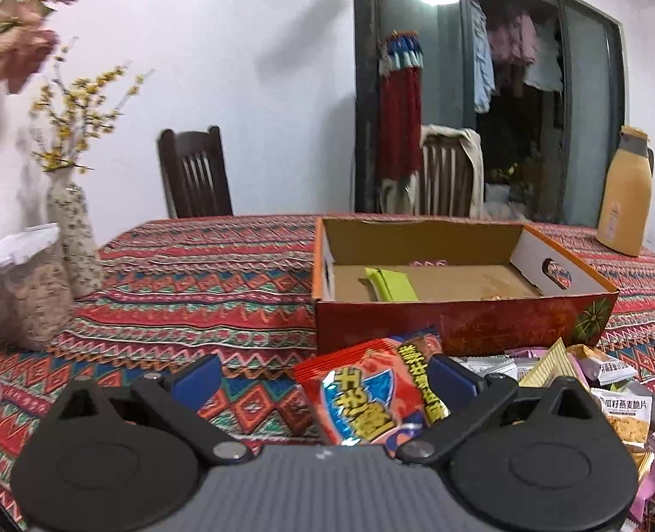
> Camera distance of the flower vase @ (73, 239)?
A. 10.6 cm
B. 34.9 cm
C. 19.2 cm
B. 34.9 cm
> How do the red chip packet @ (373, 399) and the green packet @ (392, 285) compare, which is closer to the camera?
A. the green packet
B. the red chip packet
B. the red chip packet
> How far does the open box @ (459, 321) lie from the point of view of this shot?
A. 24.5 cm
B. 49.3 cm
A. 24.5 cm
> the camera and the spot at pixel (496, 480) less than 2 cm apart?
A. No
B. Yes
A. No
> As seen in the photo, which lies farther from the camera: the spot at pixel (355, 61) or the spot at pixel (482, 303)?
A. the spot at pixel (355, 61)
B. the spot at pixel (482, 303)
A. the spot at pixel (355, 61)
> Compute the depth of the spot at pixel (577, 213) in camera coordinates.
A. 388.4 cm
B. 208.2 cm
B. 208.2 cm
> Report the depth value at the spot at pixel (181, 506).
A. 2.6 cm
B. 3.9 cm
B. 3.9 cm
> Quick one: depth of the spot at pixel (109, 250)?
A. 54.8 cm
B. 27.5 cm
A. 54.8 cm
